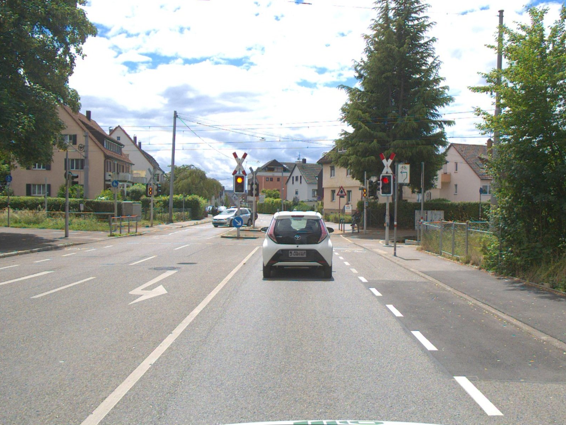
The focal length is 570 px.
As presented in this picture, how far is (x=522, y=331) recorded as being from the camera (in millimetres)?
7404

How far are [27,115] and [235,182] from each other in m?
11.1

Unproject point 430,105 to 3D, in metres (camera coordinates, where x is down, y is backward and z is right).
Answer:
(-6.90, -38.13, 9.97)

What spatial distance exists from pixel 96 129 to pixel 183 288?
7288cm

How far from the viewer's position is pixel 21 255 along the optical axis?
19391 millimetres

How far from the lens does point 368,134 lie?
3841 cm

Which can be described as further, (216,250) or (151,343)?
(216,250)

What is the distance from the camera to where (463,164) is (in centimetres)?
7293

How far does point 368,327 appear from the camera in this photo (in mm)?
7691

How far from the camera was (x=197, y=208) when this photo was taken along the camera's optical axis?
226 feet

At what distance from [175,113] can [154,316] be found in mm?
47608

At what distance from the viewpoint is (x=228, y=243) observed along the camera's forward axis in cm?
2599

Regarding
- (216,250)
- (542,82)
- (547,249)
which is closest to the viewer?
(542,82)

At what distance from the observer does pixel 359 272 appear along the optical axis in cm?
1422

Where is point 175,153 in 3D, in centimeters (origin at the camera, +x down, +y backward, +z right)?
(-528, -5399, -1008)

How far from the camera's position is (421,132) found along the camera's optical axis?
40.4 meters

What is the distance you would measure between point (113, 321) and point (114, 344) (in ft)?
4.50

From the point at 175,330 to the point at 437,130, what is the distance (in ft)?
123

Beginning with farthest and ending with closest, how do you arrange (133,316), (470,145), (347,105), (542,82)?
1. (470,145)
2. (347,105)
3. (542,82)
4. (133,316)

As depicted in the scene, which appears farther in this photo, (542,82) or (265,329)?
(542,82)

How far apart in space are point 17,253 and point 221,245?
820 centimetres

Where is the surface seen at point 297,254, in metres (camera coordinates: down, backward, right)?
(0.87, -12.64, 0.32)

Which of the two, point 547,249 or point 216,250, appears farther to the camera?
point 216,250
